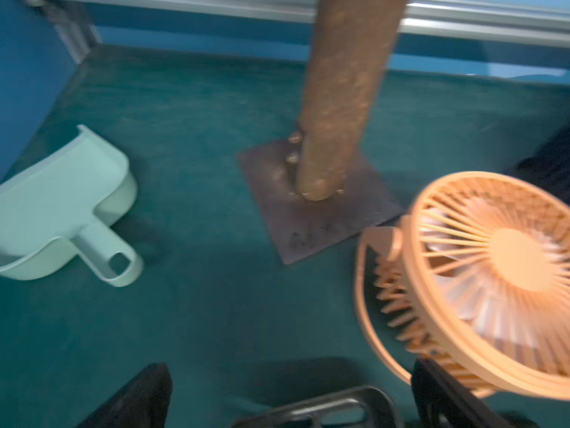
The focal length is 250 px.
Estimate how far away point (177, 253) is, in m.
0.246
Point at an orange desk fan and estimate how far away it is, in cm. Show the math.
Position in the image: (508, 293)
Endpoints: (496, 390), (505, 176)
Apparent size = √((505 − 496)² + (390 − 176)²) = 214 px
Physical size ≈ 13.1 cm
Depth = focal length × physical size / apparent size = 250 × 13.1 / 214 = 15.3 cm
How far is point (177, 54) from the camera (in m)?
0.392
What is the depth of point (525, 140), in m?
0.351
